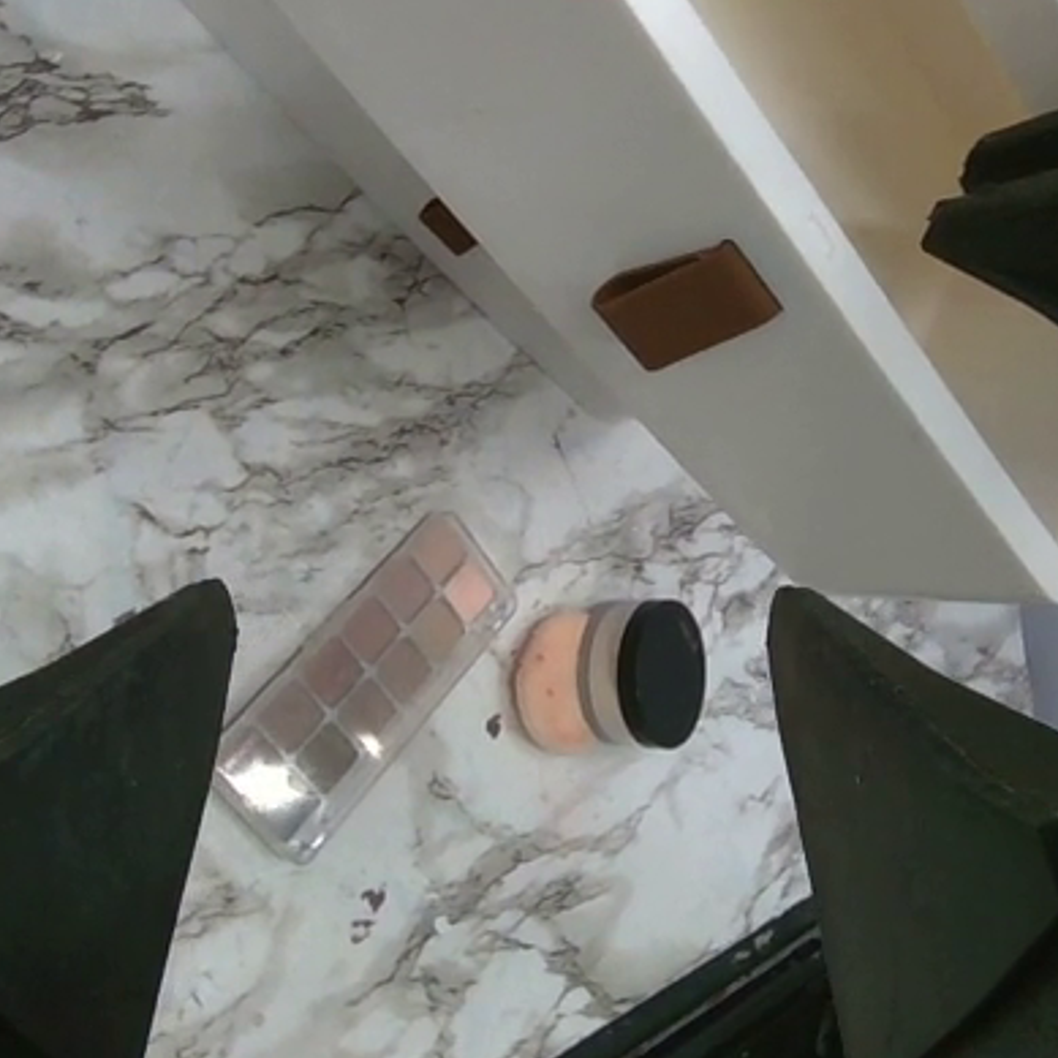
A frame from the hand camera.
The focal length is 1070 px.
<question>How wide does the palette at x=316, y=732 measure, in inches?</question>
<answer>2.1 in.</answer>
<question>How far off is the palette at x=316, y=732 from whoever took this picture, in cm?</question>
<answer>36.4 cm.</answer>
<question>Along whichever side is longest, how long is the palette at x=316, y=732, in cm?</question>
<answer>12.9 cm.</answer>
